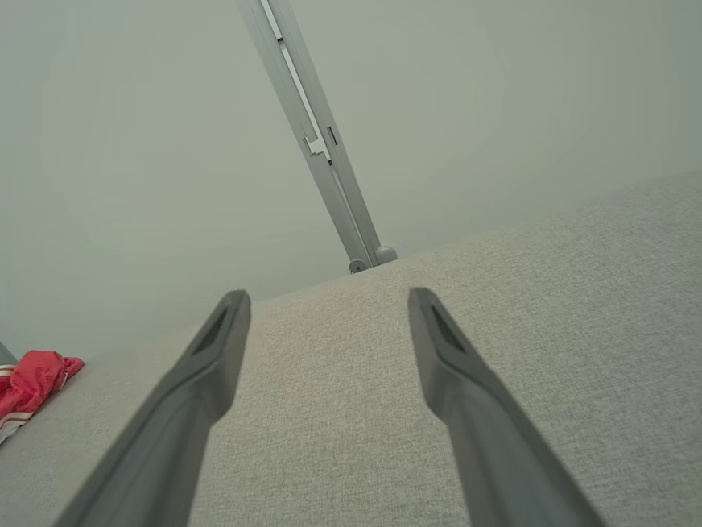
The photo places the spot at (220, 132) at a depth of 73 centimetres.
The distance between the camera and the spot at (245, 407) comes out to 33 centimetres.
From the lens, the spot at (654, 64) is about 66 centimetres away.
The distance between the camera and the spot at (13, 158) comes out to 74 centimetres.
